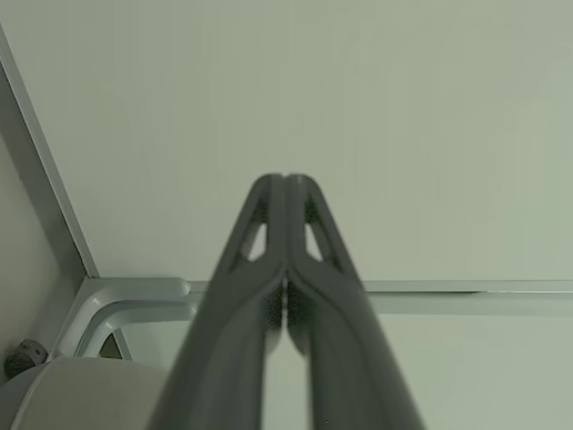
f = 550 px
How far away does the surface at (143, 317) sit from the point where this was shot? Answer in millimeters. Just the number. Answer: 948
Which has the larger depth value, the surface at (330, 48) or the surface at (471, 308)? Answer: surface at (471, 308)
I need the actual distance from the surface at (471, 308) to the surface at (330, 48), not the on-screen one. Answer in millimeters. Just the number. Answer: 509
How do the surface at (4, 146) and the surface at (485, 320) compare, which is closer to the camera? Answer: surface at (4, 146)
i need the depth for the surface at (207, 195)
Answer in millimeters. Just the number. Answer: 796
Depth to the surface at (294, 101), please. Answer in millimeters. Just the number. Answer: 689
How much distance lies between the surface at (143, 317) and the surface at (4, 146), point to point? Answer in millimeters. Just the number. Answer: 367
